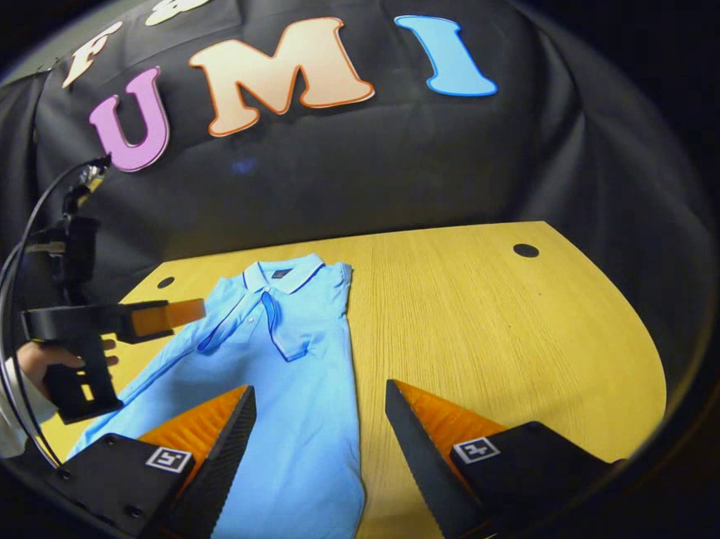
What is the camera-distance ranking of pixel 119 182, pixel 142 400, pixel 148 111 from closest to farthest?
1. pixel 142 400
2. pixel 148 111
3. pixel 119 182

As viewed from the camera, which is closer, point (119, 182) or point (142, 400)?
point (142, 400)

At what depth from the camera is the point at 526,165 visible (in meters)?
0.50

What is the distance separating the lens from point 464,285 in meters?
0.39

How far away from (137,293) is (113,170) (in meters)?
0.40

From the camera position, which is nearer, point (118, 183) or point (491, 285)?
point (491, 285)

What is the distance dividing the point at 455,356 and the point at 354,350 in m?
0.12

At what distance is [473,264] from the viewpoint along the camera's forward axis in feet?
1.43

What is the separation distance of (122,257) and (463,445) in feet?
3.05

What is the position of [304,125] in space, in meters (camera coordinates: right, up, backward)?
(-0.098, 0.327, -0.450)

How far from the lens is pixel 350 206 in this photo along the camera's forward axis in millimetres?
562

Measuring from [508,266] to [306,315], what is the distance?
352 mm

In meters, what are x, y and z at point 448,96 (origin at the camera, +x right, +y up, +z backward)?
(0.203, 0.402, -0.418)

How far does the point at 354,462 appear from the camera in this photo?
0.18 meters

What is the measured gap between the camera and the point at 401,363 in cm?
28.6

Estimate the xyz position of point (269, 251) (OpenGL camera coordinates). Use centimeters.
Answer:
(-21.0, 4.8, -59.5)

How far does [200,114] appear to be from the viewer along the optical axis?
393 millimetres

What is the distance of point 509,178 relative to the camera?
1.702ft

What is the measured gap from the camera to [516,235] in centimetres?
50.2

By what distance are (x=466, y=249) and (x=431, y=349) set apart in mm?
266

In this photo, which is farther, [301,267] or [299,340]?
[301,267]

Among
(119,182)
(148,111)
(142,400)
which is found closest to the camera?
(142,400)

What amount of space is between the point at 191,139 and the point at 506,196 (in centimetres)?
73.1
